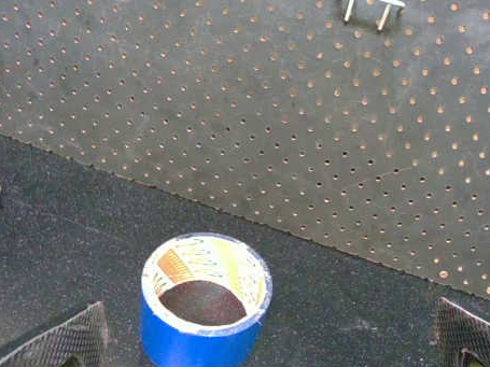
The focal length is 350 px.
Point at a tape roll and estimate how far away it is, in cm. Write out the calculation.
Position in the image: (199, 343)
Endpoints: (141, 306), (267, 306)
Apparent span = 267 - 141 = 126 px
Physical span ≈ 8.0 cm
Distance from the camera = focal length × physical span / apparent span = 350 × 8.0 / 126 = 22.2 cm
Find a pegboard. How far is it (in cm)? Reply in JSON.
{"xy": [407, 140], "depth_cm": 31.9}
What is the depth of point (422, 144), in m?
0.318
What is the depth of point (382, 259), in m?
0.371
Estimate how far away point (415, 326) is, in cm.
31.6
